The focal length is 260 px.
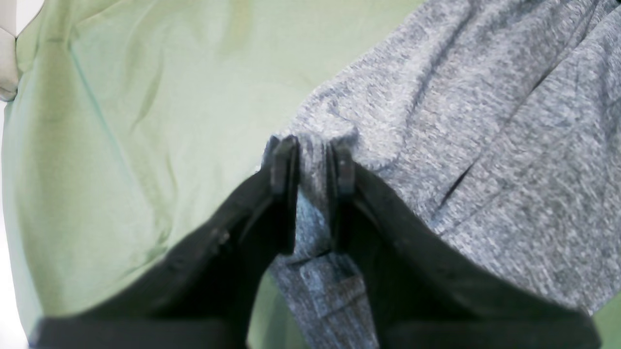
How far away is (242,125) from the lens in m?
0.199

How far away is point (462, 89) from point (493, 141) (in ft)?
0.115

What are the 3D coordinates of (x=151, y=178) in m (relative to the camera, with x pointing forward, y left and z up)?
(0.205, 0.128, -0.001)

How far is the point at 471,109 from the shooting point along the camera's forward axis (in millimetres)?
150

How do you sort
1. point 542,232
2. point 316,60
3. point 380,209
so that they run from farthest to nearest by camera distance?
1. point 316,60
2. point 542,232
3. point 380,209

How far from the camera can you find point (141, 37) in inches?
9.31

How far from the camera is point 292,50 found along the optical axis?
20.9cm

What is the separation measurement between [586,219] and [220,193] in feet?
0.700

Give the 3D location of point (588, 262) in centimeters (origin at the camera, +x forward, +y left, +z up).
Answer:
(12.6, -13.3, -4.2)

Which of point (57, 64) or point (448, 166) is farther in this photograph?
point (57, 64)

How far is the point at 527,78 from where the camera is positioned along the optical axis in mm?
152

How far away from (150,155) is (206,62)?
8.9cm

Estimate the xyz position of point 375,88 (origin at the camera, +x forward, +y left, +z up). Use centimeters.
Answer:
(16.1, -3.7, 5.4)

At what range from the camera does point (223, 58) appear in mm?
217

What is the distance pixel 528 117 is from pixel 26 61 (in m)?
0.448

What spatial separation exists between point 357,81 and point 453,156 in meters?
0.071

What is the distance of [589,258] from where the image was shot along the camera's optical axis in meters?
0.126

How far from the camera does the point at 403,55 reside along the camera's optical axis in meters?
0.166

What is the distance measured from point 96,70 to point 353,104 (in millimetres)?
247

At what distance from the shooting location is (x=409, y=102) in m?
0.154

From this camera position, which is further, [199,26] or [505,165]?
[199,26]

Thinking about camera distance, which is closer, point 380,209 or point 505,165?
point 380,209

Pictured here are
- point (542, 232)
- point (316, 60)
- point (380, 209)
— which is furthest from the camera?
point (316, 60)
